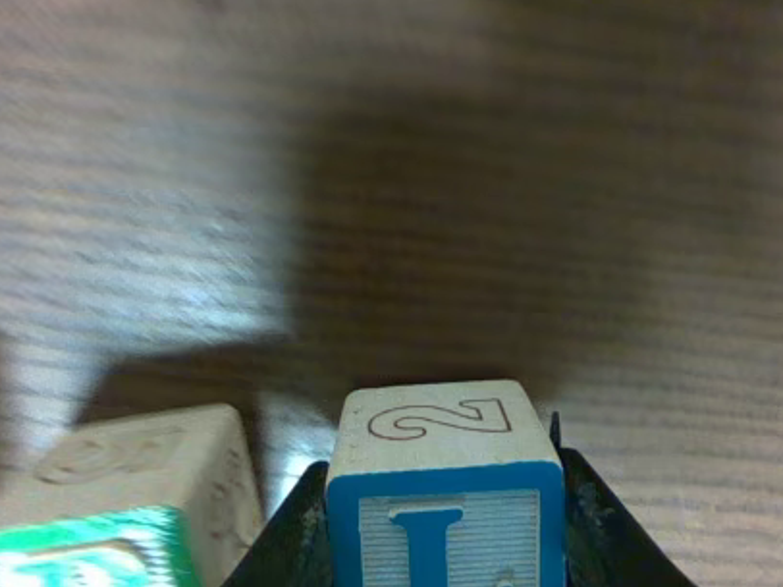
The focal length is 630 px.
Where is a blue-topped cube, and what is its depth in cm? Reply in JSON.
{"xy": [444, 481], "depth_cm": 7.4}
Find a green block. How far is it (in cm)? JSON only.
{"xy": [72, 578], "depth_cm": 7.8}
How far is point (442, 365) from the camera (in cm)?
10.9
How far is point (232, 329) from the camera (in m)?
0.104
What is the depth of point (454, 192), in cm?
10.2
